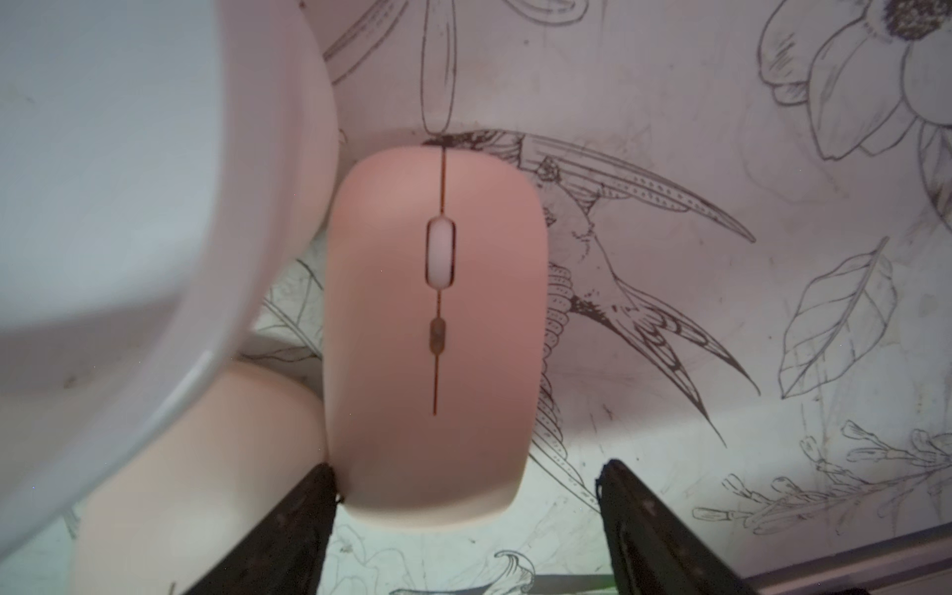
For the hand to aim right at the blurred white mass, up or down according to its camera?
up
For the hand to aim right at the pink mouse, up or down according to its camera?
up
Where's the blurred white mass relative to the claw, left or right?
left
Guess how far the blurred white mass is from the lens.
around 60 millimetres
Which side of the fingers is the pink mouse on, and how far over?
left 9 millimetres
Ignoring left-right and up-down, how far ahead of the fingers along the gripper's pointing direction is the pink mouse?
around 10 millimetres
